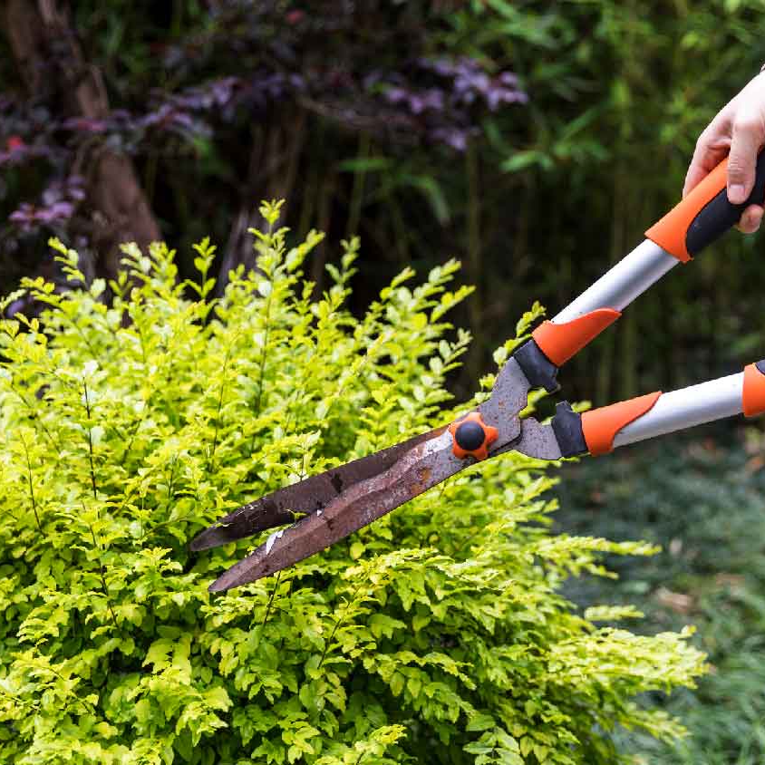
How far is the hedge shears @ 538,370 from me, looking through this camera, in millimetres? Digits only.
1435
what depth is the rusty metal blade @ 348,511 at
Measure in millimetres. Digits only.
1425
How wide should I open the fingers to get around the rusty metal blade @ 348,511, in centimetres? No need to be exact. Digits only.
3
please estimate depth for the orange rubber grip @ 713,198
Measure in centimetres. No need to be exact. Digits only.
139
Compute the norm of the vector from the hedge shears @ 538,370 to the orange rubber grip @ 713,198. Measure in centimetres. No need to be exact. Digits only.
19
